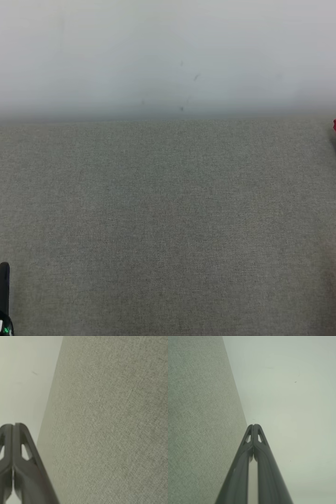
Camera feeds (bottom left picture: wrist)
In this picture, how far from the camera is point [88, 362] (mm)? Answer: 305 millimetres.
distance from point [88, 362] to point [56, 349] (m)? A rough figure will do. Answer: 0.31 metres.
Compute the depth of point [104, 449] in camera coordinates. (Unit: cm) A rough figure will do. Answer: 24 centimetres.
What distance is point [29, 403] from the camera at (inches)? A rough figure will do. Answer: 25 inches.
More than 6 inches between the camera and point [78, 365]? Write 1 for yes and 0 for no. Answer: 1
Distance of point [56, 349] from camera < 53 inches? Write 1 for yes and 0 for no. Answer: 1
